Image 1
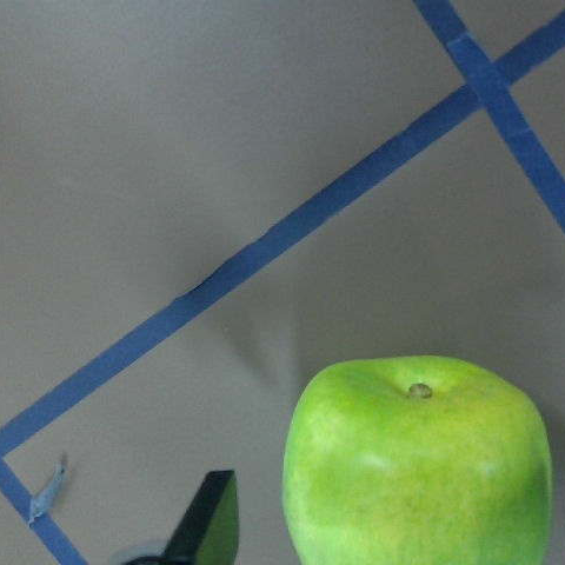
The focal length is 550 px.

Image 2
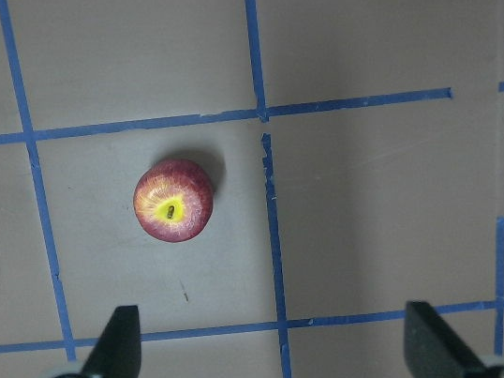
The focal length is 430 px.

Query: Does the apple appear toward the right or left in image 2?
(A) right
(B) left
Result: (B)
